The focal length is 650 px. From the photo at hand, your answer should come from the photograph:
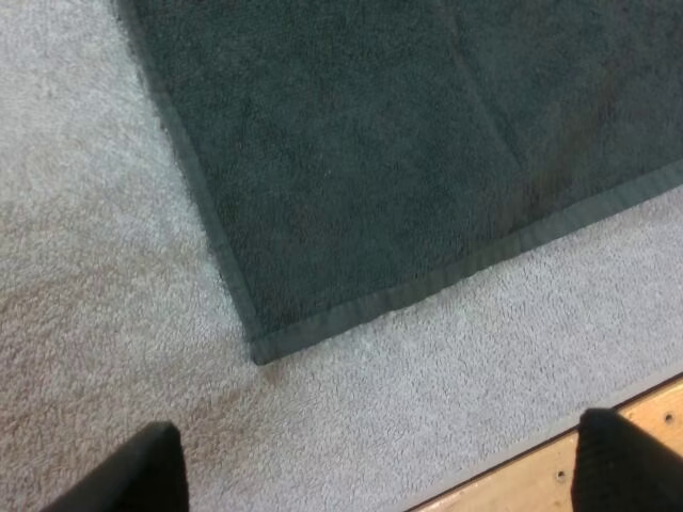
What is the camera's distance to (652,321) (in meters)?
0.344

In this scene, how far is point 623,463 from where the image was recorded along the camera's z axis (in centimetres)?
8.1

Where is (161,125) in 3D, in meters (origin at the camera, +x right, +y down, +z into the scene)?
(-0.087, -0.064, 0.295)

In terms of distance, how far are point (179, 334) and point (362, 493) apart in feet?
0.372

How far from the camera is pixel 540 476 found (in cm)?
32.5

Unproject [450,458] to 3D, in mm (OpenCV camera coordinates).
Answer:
(46, 93, 318)

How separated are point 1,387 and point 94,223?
0.079 metres

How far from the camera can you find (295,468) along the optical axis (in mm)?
302

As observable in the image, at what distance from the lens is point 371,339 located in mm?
312

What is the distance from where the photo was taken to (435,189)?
0.321 metres

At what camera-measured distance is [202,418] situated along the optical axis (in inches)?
11.55

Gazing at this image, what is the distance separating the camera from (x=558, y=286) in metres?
0.334

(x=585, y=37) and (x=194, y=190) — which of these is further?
(x=585, y=37)

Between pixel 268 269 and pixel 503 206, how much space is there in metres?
0.122

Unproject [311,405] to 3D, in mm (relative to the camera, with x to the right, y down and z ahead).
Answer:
(-21, 65, 304)

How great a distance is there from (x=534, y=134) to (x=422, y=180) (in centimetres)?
6.5

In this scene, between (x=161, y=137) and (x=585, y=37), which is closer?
(x=161, y=137)

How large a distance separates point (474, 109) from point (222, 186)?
0.131 m

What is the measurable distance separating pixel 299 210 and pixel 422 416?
11.6 centimetres

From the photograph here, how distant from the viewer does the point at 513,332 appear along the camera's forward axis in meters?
0.328
